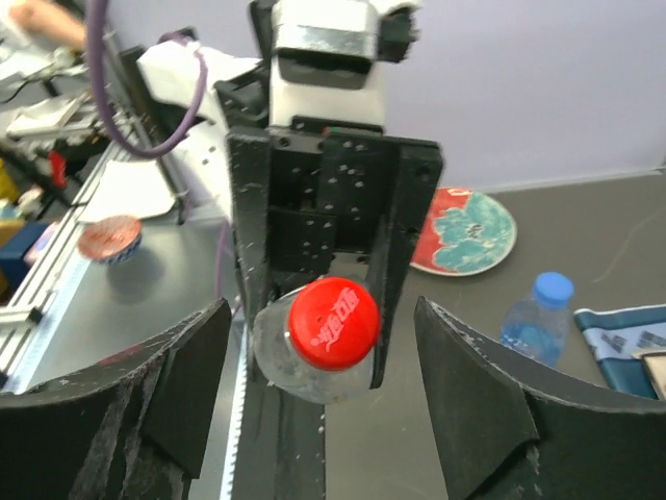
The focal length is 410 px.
Question: Compute the depth of the point at (168, 255) in camera coordinates. Use centimetres. Digits only.
Answer: 79.7

Question: Compute the depth of the point at (127, 319) in camera coordinates. Use centimetres. Digits only.
Answer: 69.9

Question: Compute the depth of the point at (211, 343) in camera coordinates. Use centimetres. Digits only.
Answer: 12.7

Question: Compute the depth of the point at (431, 406) in camera coordinates. Use centimetres. Digits only.
Answer: 12.9

Question: Compute the depth of the point at (460, 146) in camera coordinates. Use centimetres. Digits only.
Answer: 80.0

Question: Compute the depth of the point at (519, 391) in camera coordinates. Use centimetres. Digits only.
Answer: 7.3

